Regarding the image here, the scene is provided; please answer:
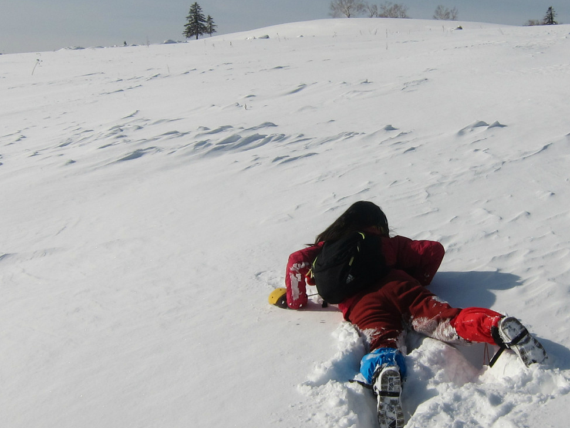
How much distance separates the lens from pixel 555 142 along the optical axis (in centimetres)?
597

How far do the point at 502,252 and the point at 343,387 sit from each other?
1.69 metres

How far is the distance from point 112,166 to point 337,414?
18.6 ft

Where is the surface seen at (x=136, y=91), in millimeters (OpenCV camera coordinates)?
(-2994, -2528, 14015)

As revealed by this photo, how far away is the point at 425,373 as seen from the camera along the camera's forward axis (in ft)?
9.39

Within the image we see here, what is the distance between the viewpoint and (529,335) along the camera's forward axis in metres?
2.67

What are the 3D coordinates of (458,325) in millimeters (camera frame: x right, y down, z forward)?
(823, 532, 2922)

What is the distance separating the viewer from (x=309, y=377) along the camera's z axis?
117 inches

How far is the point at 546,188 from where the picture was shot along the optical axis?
16.0ft

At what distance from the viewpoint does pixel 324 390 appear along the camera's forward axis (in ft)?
9.36

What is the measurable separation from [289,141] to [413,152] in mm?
1809

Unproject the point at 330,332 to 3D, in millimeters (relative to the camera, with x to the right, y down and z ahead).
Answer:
(246, 634, 3383)

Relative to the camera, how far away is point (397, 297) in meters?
3.26

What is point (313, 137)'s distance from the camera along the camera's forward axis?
7823 millimetres

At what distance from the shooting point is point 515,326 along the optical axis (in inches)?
104

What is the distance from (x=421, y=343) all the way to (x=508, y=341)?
21.6 inches
